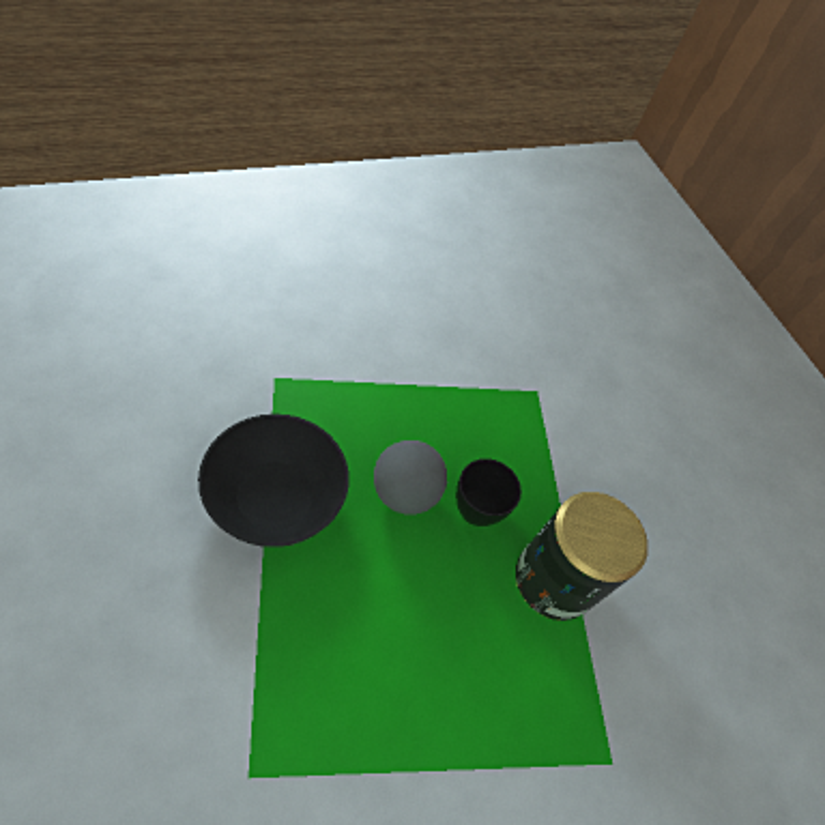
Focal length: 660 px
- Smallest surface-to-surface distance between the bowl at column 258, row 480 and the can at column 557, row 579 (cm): 16.3
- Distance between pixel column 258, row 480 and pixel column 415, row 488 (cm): 14.8
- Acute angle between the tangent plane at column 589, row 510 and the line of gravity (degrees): 90
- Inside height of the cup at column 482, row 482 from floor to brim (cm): 4.2
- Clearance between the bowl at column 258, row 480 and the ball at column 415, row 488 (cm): 2.3
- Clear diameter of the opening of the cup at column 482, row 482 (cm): 5.3
